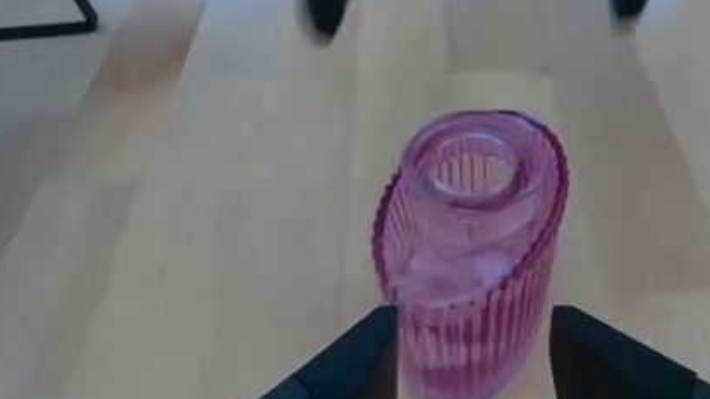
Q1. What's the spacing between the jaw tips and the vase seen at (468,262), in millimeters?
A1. I estimate 21 mm.

